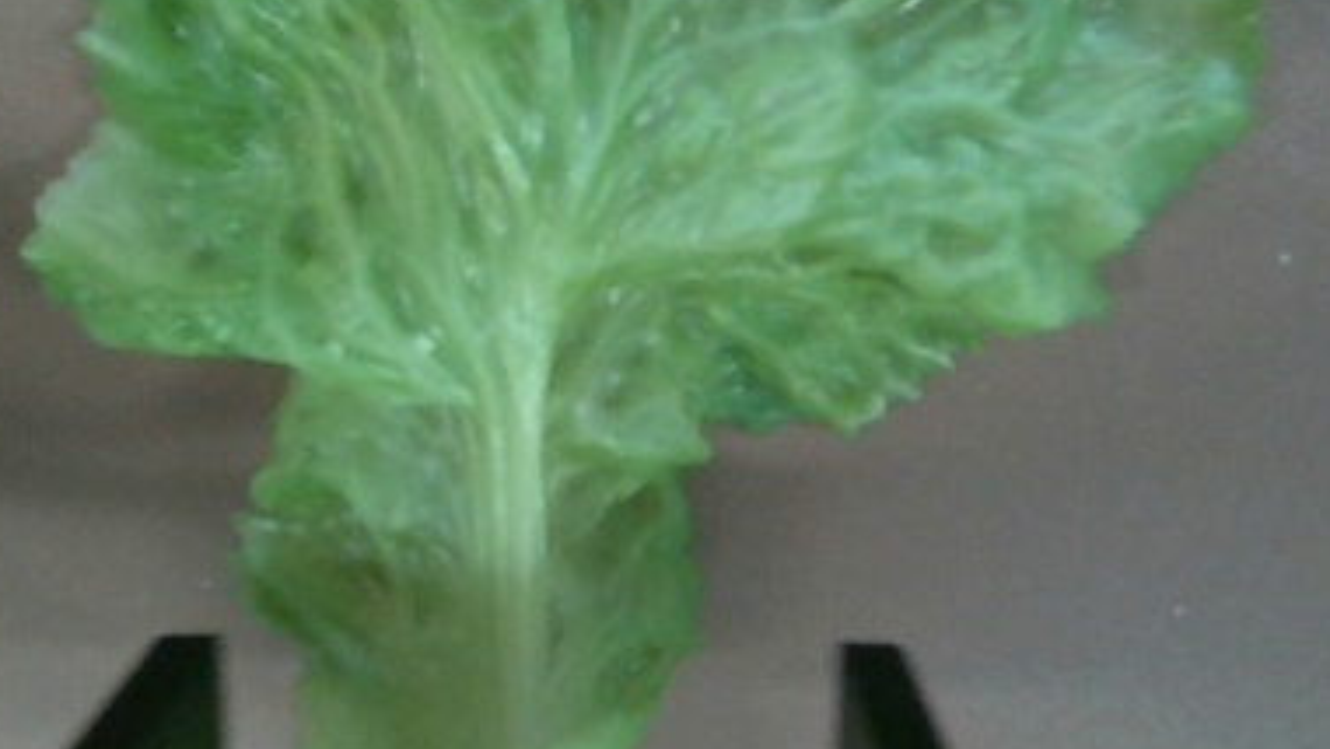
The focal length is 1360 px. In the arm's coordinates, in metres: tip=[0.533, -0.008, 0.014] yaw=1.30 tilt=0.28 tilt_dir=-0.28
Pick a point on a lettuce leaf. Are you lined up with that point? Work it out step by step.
Lettuce leaf: at (656, 57)
Where the gripper would land: (539, 698)
Offset right in the image ~ 0.014 m
Offset up in the image ~ 0.082 m
Image right, in the arm's axes = (cos(yaw), sin(yaw)) = (cos(1.30), sin(1.30)) = (0.267, 0.964)
Image up, in the arm's axes = (-sin(yaw), cos(yaw)) = (-0.964, 0.267)
Move = offset right * image right + offset up * image up = 0.014 * (0.267, 0.964) + 0.082 * (-0.964, 0.267) = (-0.075, 0.035) m
New position = tip + move = (0.533, -0.008) + (-0.075, 0.035) = (0.458, 0.027) m
Length of the move = sqrt((-0.075)**2 + 0.035**2) = 0.083 m
Lined up (within 0.02 m)? 0.083 >= 0.02, so no
